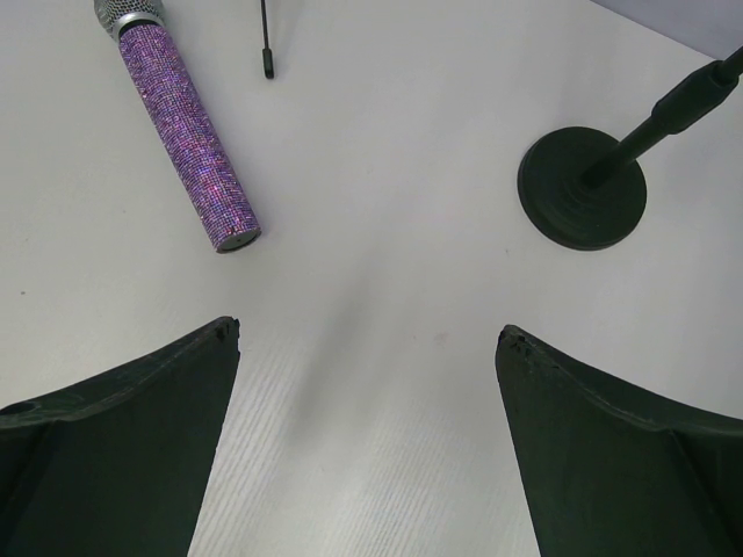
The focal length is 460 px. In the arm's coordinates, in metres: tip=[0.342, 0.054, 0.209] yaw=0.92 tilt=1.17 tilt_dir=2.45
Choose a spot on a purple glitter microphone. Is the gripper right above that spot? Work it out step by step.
Purple glitter microphone: pixel (132, 22)
Spot straight below the gripper: (343, 377)
Gap right in the picture ≈ -0.167 m
Gap up in the picture ≈ 0.256 m
Picture right, in the arm's axes = (cos(yaw), sin(yaw)) = (cos(0.92), sin(0.92)) = (0.606, 0.796)
Picture up, in the arm's axes = (-sin(yaw), cos(yaw)) = (-0.796, 0.606)
Move = gap right × picture right + gap up × picture up = -0.167 × (0.606, 0.796) + 0.256 × (-0.796, 0.606) = (-0.305, 0.022) m
Target = tip + move = (0.342, 0.054) + (-0.305, 0.022) = (0.037, 0.076) m
Length of the move = √((-0.305)² + 0.022²) = 0.306 m
Lined up (within 0.02 m)? 0.306 ≥ 0.02, so no
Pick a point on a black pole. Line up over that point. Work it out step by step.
Black pole: pixel (582, 180)
Spot straight below the gripper: (343, 377)
Gap right in the picture ≈ 0.192 m
Gap up in the picture ≈ 0.159 m
Picture right, in the arm's axes = (cos(yaw), sin(yaw)) = (cos(0.92), sin(0.92)) = (0.606, 0.796)
Picture up, in the arm's axes = (-sin(yaw), cos(yaw)) = (-0.796, 0.606)
Move = gap right × picture right + gap up × picture up = 0.192 × (0.606, 0.796) + 0.159 × (-0.796, 0.606) = (-0.010, 0.249) m
Target = tip + move = (0.342, 0.054) + (-0.010, 0.249) = (0.332, 0.303) m
Length of the move = √((-0.010)² + 0.249²) = 0.249 m
Lined up before the move (within 0.02 m)? 0.249 ≥ 0.02, so no
